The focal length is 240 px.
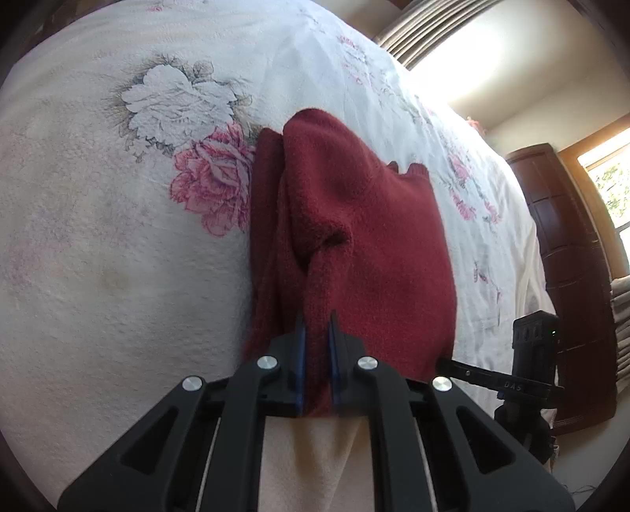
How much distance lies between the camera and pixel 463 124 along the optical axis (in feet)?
3.405

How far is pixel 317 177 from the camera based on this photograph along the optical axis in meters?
0.174

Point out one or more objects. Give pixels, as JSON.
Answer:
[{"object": "bed", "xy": [98, 256]}]

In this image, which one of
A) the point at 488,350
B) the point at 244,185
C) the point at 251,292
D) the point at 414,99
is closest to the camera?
the point at 251,292

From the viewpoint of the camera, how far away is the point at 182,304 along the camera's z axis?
133 millimetres

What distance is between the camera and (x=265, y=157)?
0.205m

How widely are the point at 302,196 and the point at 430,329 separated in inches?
6.55

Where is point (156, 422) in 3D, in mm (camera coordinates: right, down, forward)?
(-45, 45, 45)

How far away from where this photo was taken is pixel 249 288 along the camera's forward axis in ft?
0.535

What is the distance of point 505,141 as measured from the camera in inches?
52.53

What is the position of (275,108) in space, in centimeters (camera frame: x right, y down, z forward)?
(-5.3, -19.8, 26.8)

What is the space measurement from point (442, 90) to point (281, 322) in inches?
77.66

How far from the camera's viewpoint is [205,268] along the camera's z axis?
15.0cm

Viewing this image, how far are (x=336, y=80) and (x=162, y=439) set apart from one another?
584 mm

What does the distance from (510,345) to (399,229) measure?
1.803ft

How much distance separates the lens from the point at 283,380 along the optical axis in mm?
73

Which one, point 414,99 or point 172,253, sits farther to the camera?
point 414,99

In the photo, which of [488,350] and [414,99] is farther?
[414,99]
